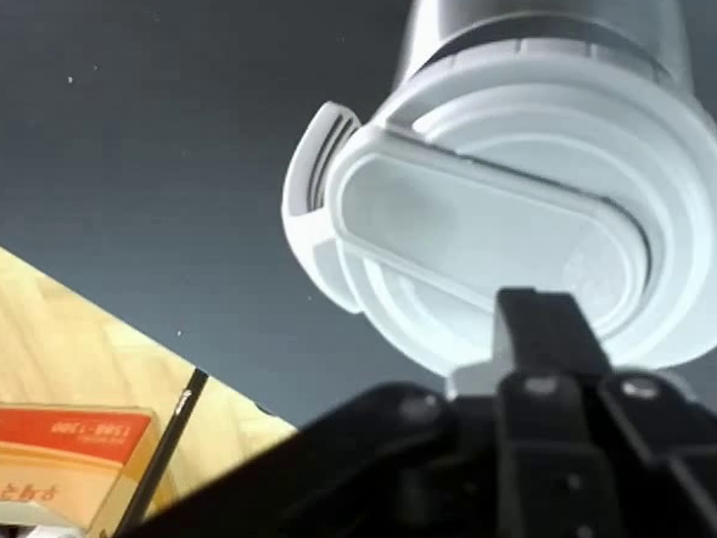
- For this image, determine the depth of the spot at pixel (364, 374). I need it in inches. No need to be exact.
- About 22in from the camera.
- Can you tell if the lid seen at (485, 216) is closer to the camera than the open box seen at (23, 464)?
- yes
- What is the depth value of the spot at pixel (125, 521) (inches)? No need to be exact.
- I'd estimate 52in.
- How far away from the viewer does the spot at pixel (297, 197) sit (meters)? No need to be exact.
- About 0.26m from the camera.
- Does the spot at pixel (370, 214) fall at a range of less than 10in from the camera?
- yes
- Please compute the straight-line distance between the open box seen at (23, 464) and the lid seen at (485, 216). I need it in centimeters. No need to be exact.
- Just about 157cm.
